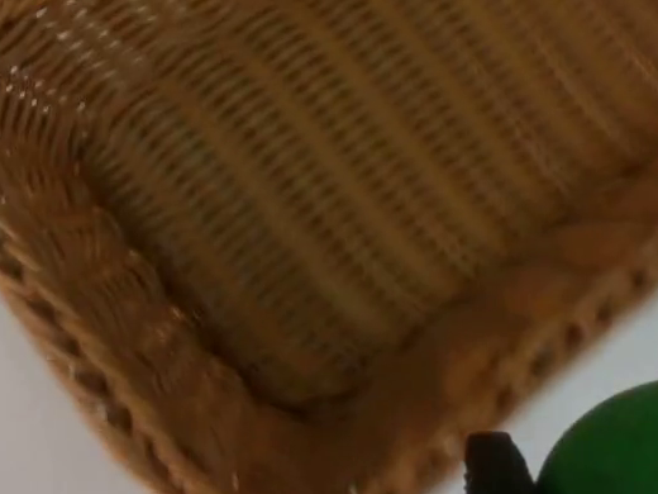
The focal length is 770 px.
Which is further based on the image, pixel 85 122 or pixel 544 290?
pixel 85 122

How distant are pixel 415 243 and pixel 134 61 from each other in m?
0.12

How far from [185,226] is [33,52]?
0.07 metres

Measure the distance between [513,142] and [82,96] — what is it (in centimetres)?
14.9

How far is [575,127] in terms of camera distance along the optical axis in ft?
0.90

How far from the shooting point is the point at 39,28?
0.25m

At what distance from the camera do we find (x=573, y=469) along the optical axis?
0.292 ft

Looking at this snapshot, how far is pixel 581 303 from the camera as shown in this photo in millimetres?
214

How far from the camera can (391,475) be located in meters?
0.20

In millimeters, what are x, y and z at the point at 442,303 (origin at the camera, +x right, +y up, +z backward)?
(38, -19, -261)

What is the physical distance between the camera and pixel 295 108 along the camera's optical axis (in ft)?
0.91

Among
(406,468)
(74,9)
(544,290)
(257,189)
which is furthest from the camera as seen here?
(257,189)

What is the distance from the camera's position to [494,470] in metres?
0.10

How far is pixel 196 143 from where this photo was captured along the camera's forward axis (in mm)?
275

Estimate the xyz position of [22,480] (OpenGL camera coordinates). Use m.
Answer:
(-0.104, -0.079, -0.267)

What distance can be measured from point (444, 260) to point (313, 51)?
0.292 ft

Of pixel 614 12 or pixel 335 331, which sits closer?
pixel 335 331

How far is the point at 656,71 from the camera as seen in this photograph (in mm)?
278

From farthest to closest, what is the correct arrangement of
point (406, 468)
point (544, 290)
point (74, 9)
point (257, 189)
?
1. point (257, 189)
2. point (74, 9)
3. point (544, 290)
4. point (406, 468)

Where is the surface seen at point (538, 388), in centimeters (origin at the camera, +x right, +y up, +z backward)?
(5.7, -3.9, -21.0)

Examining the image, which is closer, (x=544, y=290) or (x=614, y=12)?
(x=544, y=290)

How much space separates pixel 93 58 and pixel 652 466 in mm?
231

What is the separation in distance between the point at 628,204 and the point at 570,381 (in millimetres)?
65
